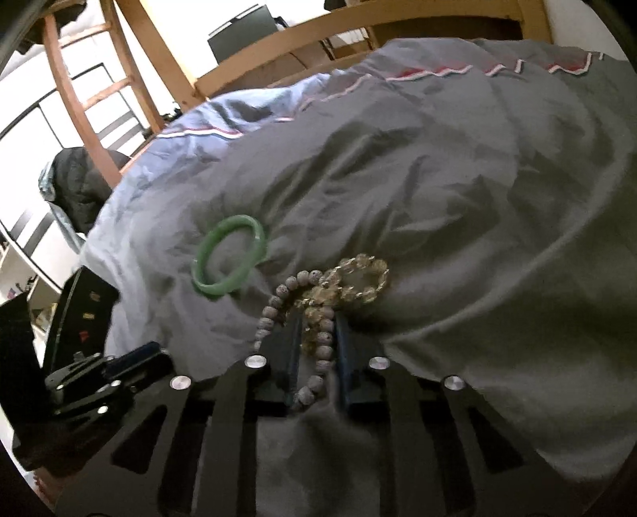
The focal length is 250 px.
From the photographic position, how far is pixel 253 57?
1.626 ft

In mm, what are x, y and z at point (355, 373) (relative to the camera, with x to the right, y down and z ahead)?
(12, 39, 77)

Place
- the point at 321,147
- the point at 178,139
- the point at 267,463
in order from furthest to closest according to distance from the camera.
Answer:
the point at 178,139, the point at 321,147, the point at 267,463

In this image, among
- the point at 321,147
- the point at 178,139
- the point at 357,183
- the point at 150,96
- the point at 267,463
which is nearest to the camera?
the point at 267,463

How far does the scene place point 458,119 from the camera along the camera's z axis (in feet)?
0.478

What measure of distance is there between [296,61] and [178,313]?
1951mm

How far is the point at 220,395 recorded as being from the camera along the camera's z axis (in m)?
0.062

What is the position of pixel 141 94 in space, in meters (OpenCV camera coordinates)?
(-0.592, -0.543, 0.521)

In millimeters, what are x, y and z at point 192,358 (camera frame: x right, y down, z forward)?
(-73, 59, 120)

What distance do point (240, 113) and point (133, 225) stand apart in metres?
0.283

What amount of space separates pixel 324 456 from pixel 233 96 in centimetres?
56.7

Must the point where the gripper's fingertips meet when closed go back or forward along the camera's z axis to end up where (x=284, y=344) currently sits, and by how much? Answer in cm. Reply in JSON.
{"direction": "back", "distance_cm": 3.7}

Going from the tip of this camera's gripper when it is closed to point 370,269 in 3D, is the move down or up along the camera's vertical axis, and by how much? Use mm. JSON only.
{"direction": "up", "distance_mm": 31}

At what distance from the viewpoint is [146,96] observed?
1.768 ft

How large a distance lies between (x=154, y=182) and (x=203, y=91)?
0.450 m

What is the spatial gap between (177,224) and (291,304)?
0.193 meters

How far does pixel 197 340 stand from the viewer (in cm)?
12.6

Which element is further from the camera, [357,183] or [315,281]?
[357,183]

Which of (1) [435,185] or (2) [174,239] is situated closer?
(1) [435,185]

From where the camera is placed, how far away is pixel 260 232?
18.3 centimetres

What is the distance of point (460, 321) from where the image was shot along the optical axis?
82mm

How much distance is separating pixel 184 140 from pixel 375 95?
1.199 feet

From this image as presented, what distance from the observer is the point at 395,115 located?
0.582 ft

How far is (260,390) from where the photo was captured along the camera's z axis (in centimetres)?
7.0

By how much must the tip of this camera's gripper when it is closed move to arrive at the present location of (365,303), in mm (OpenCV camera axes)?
(21, -15, -15)

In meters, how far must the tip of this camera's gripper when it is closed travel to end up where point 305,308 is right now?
0.013

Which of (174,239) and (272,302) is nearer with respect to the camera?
(272,302)
